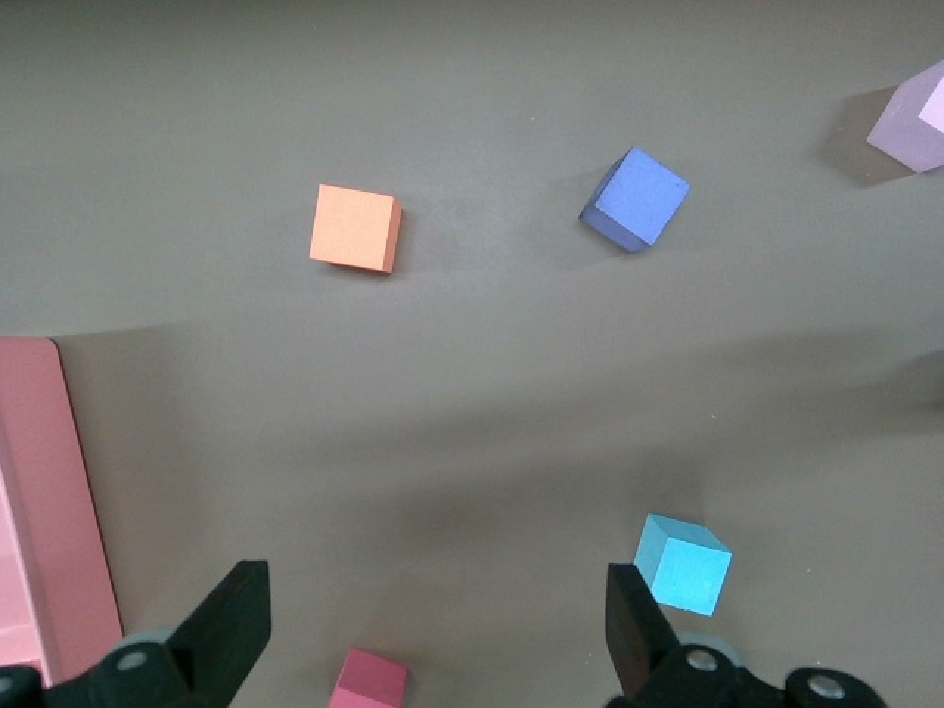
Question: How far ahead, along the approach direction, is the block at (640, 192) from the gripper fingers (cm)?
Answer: 31.1 cm

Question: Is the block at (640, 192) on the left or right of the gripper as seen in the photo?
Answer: right

